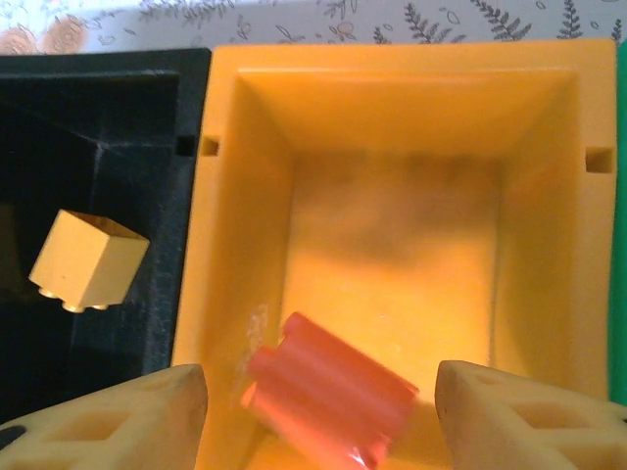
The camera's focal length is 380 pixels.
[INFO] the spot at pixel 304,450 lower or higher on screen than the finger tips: lower
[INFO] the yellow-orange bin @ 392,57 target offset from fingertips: 2.2 centimetres right, 7.2 centimetres up and 5.6 centimetres forward
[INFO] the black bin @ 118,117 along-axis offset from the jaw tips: 11.1 centimetres
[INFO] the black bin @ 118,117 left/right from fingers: 9.1 centimetres left
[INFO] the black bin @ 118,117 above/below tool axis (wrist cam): 4.7 centimetres up
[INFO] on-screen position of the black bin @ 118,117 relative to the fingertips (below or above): above
